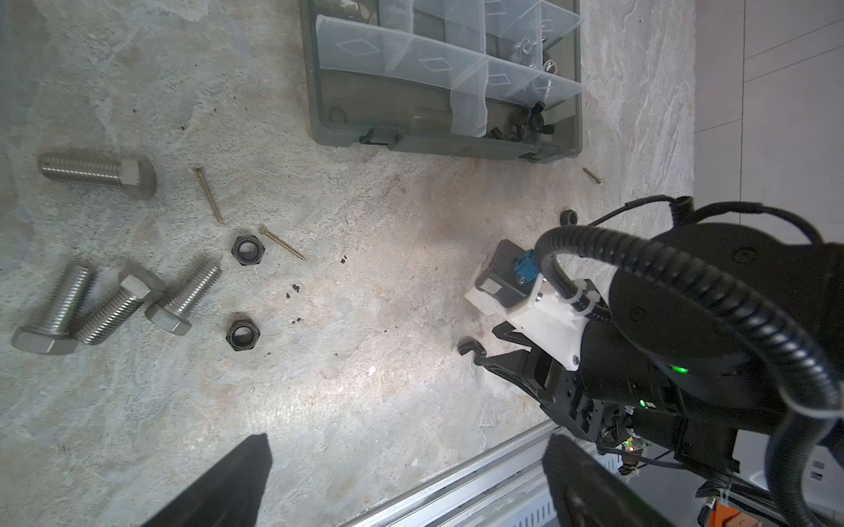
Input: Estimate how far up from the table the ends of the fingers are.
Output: approximately 183mm
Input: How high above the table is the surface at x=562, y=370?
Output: approximately 132mm
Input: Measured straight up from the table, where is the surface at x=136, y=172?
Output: approximately 25mm
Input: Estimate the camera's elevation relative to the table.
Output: approximately 265mm
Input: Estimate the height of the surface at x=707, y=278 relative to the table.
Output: approximately 230mm
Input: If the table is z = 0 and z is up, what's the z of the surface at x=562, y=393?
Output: approximately 134mm
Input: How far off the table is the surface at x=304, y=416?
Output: approximately 0mm
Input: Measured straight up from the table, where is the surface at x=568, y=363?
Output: approximately 137mm
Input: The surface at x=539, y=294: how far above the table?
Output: approximately 134mm
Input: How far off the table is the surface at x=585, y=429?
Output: approximately 135mm
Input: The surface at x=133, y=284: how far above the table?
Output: approximately 24mm
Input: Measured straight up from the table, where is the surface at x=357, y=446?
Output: approximately 0mm
